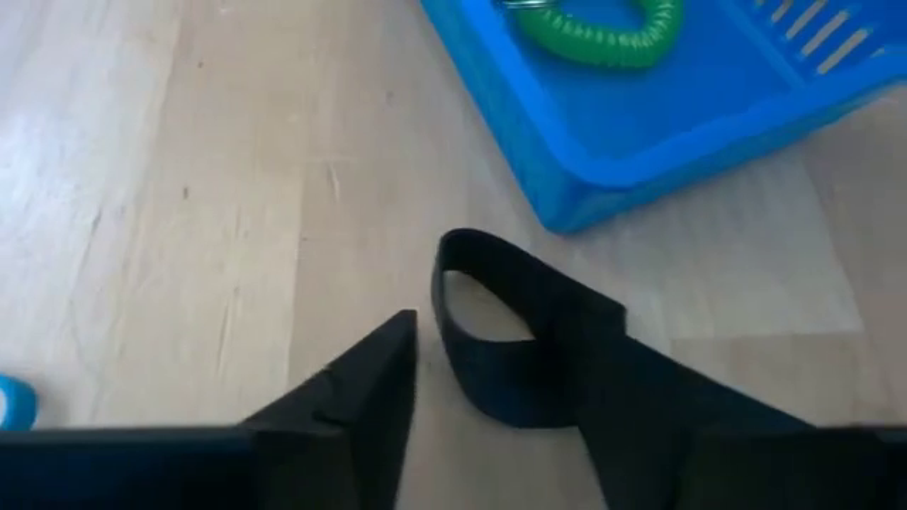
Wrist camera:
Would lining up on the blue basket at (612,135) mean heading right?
yep

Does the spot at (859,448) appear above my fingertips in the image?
nope

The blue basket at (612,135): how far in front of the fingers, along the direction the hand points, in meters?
0.027 m

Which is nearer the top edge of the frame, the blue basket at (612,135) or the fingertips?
the blue basket at (612,135)

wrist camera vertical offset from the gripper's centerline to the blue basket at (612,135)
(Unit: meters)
0.042 m up

